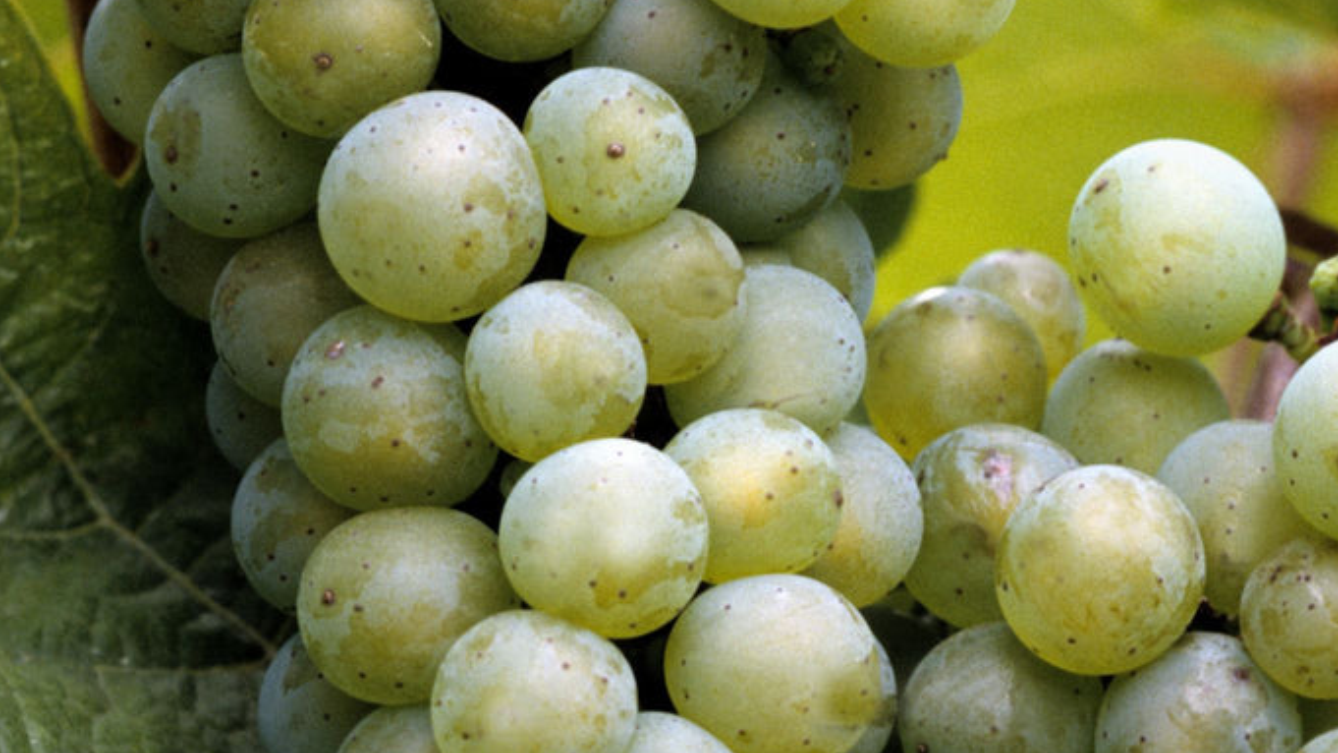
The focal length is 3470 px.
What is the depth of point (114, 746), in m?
0.26
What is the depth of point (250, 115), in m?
0.24
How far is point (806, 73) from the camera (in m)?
0.25
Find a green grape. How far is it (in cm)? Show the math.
Position in the image: (433, 207)
Endpoints: (427, 323), (437, 91)
Apparent span = √((437 − 427)² + (323 − 91)²) = 232 px
Actual span ≈ 1.5 cm
Distance from the camera = focal length × actual span ÷ apparent span = 3470 × 1.5 ÷ 232 = 22.4 cm
